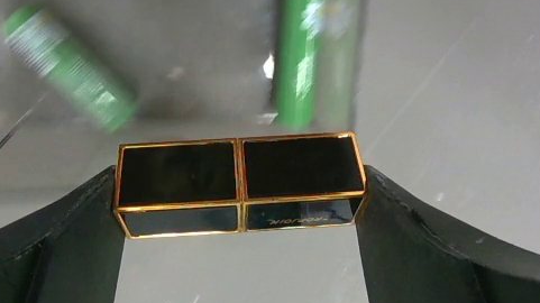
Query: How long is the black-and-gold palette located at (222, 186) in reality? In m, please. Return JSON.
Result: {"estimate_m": 0.074}
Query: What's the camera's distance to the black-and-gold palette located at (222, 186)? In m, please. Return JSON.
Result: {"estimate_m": 0.131}
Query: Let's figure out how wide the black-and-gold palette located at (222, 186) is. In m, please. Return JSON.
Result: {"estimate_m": 0.029}
